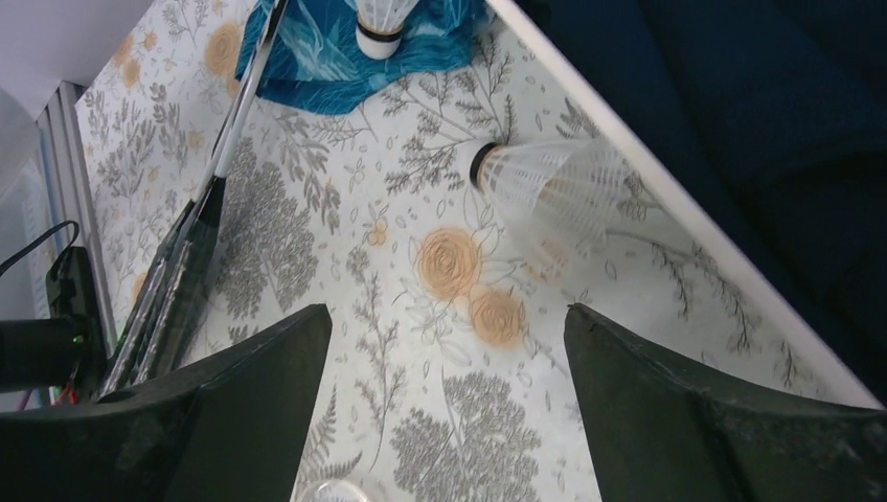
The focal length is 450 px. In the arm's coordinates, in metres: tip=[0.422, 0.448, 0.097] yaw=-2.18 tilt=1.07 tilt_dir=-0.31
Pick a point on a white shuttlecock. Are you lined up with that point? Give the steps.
White shuttlecock: pixel (386, 23)
Where the gripper would land, going straight down: (530, 311)
Offset right in the image ≈ -0.064 m
Offset up in the image ≈ 0.155 m
Image right, in the arm's axes = (cos(yaw), sin(yaw)) = (cos(-2.18), sin(-2.18)) = (-0.572, -0.820)
Image up, in the arm's axes = (-sin(yaw), cos(yaw)) = (0.820, -0.572)
Move = offset right × image right + offset up × image up = -0.064 × (-0.572, -0.820) + 0.155 × (0.820, -0.572) = (0.164, -0.036) m
Target = tip + move = (0.422, 0.448) + (0.164, -0.036) = (0.586, 0.412) m
Length of the move = √(0.164² + (-0.036)²) = 0.168 m
Lined up (within 0.02 m)? 0.168 ≥ 0.02, so no
